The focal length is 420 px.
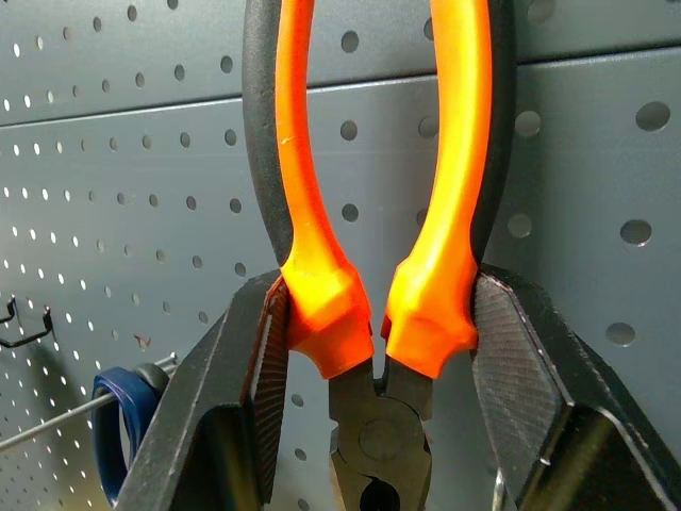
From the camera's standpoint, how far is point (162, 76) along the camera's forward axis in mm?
159

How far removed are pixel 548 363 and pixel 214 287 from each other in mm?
135

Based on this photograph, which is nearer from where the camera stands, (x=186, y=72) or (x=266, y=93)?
(x=266, y=93)

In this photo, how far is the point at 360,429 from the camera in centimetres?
8.9

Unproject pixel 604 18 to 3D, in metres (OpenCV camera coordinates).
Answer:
(0.059, -0.050, 0.090)

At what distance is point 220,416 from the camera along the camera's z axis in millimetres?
61

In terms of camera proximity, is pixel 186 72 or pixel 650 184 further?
pixel 186 72

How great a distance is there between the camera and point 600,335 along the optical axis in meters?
0.104

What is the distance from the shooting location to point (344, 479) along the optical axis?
9.0cm

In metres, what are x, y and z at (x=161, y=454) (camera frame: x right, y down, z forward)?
(-0.023, 0.027, 0.056)

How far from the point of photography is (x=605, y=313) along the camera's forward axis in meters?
0.103

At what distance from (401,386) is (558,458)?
3.2 centimetres

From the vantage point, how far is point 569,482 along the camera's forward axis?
0.061 m

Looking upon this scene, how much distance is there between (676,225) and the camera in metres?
0.092

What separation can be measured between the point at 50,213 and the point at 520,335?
0.242 m

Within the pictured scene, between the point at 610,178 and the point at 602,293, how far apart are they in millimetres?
28

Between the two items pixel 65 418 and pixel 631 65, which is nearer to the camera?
pixel 631 65

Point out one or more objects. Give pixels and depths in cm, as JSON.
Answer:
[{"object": "pliers", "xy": [325, 293], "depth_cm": 8.3}, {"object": "pegboard", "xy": [127, 127], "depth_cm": 17.6}]
